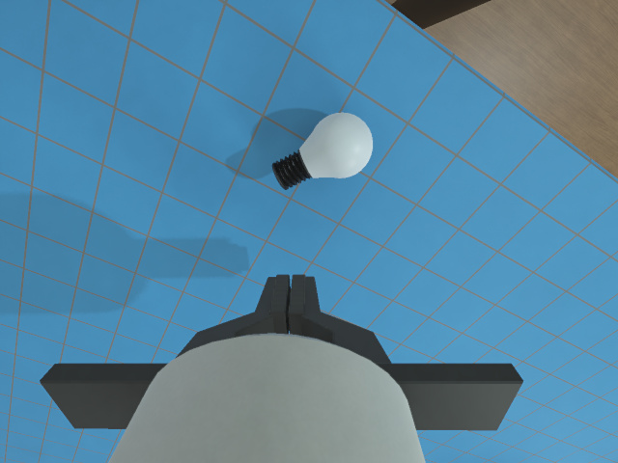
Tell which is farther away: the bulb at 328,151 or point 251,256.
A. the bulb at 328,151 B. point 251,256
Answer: B.
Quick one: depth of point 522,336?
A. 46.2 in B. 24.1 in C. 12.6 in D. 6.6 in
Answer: D.
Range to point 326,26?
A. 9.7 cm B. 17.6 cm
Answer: A.
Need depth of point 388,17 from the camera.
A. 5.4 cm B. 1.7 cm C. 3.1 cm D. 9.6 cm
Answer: D.
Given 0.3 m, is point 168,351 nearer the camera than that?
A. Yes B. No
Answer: A.
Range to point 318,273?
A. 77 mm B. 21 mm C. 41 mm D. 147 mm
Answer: D.
